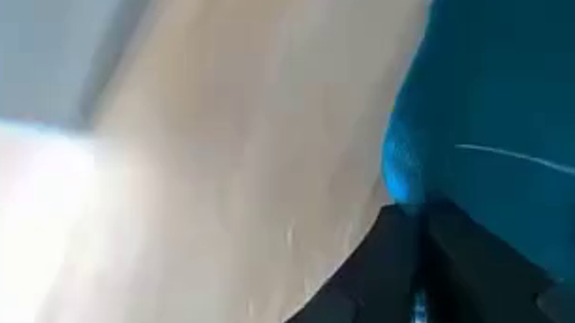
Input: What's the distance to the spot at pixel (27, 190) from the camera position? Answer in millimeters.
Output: I'd say 278 mm.
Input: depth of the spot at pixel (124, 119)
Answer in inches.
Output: It's 10.6 in away.
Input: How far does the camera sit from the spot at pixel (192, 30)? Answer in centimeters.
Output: The depth is 26.3 cm.
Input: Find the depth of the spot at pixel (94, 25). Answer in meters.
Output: Approximately 0.240 m.
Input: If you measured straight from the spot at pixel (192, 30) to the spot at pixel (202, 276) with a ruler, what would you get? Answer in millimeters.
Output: 102 mm or so.
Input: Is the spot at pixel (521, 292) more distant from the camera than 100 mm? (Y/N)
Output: N
